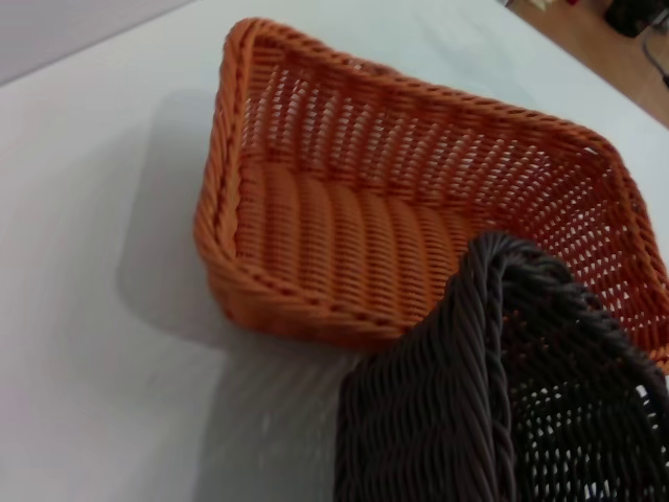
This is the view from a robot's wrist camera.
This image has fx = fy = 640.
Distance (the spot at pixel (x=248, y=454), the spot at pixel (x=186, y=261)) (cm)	12.3
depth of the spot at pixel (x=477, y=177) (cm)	48.9
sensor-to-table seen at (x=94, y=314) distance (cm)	35.3
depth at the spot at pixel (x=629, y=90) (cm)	263.1
